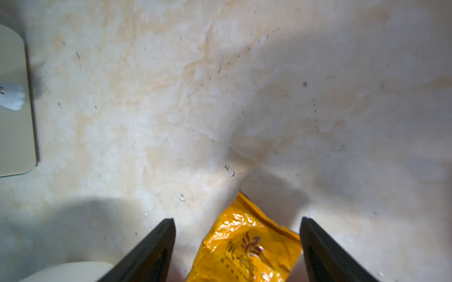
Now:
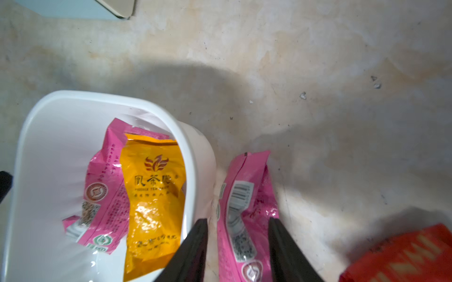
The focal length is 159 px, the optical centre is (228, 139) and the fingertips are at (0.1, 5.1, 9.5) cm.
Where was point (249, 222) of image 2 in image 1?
out of view
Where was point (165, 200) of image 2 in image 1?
out of view
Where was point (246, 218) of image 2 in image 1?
out of view
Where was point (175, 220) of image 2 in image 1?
out of view
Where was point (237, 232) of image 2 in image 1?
out of view
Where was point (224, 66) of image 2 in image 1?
[117, 188]
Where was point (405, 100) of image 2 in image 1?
[256, 180]
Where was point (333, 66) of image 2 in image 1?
[195, 165]
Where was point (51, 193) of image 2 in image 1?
out of view
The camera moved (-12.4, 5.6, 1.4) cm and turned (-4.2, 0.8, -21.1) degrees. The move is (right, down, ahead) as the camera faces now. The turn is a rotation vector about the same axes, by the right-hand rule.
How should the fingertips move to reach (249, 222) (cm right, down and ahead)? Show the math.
Same point in image 1: out of view, so can't triangulate
Depth by eye ≈ 10.4 cm
Right of the camera ≈ 1.4 cm
Down from the camera ≈ 5.1 cm
From the fingertips = (right, down, depth) − fingertips = (1.4, 5.1, 10.4) − (0.1, 5.1, 9.5) = (1.3, 0.0, 0.9) cm
If I closed now, would that point be between the fingertips? maybe
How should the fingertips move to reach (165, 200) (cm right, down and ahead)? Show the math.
Same point in image 1: out of view, so can't triangulate
Depth by eye ≈ 11.2 cm
Right of the camera ≈ -4.4 cm
Down from the camera ≈ 4.0 cm
From the fingertips = (right, down, depth) − fingertips = (-4.4, 4.0, 11.2) − (0.1, 5.1, 9.5) = (-4.5, -1.1, 1.7) cm
If I closed now, would that point be between the fingertips? no
